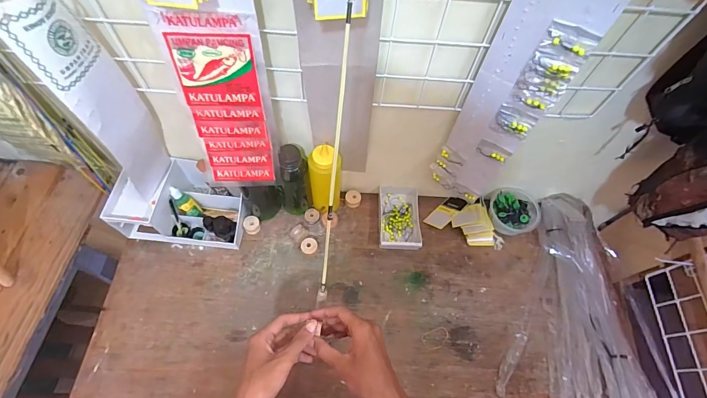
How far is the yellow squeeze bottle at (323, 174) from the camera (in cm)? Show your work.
Edge pixels: (320, 144), (325, 212)
Real span ~ 13.5 cm
Apparent span = sqrt((325 - 320)**2 + (212 - 144)**2) = 68 px
Focal length ~ 350 px
Depth = focal length * real span / apparent span = 350 * 13.5 / 68 = 69.5 cm
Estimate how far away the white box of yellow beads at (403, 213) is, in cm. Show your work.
Edge pixels: (399, 186), (399, 249)
Real span ~ 13.4 cm
Apparent span = 249 - 186 = 63 px
Depth = focal length * real span / apparent span = 350 * 13.4 / 63 = 74.4 cm
